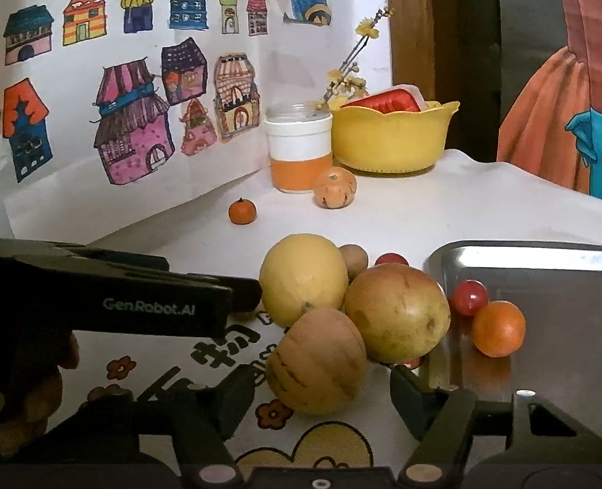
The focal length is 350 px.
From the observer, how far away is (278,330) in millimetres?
216

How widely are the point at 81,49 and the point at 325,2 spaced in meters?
0.400

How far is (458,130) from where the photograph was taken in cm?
72.7

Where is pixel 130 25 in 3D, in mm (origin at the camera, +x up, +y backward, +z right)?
(200, -242, -152)

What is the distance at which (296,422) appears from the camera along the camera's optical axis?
154 mm

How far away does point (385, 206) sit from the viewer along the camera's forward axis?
14.98 inches

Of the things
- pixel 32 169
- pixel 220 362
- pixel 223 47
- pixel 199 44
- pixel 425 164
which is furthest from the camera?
pixel 425 164

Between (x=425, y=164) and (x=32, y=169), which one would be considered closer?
(x=32, y=169)

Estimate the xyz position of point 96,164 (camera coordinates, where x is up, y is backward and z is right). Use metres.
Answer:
(0.075, -0.265, -0.178)

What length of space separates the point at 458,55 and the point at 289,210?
22.32 inches

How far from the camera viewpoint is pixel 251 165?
430mm

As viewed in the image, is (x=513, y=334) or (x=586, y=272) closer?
(x=513, y=334)

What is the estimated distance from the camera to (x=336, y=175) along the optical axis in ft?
1.228

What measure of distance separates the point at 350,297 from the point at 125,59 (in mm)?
274

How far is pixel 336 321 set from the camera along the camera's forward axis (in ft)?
0.463

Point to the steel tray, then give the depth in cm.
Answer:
(600, 320), 17.4 cm

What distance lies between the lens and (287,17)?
16.34 inches

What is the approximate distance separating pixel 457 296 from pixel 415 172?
1.028 ft
